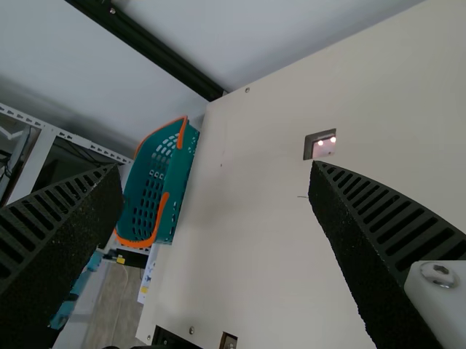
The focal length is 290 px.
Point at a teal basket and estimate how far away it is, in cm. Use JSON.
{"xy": [157, 179], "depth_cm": 97.1}
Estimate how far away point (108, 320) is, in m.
2.410
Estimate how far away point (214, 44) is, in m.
0.694
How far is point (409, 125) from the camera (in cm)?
40.0
